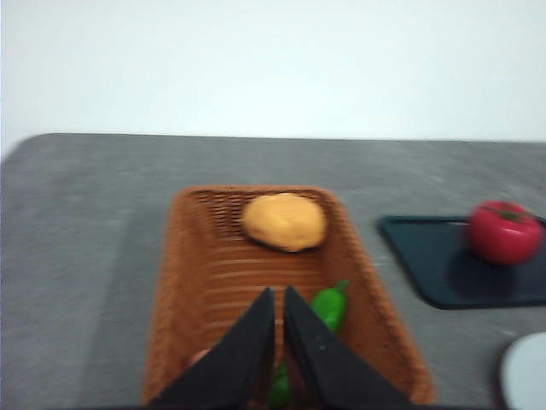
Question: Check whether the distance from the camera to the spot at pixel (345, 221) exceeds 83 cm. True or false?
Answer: False

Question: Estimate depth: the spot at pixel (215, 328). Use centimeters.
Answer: Approximately 36 cm

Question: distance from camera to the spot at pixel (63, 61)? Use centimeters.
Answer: Approximately 63 cm

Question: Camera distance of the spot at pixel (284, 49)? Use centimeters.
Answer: Approximately 68 cm

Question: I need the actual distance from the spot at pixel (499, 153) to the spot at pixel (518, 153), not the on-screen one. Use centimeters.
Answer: Approximately 5 cm

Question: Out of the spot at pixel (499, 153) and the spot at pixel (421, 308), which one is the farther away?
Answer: The spot at pixel (499, 153)

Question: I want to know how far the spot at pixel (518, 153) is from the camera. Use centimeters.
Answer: Approximately 82 cm

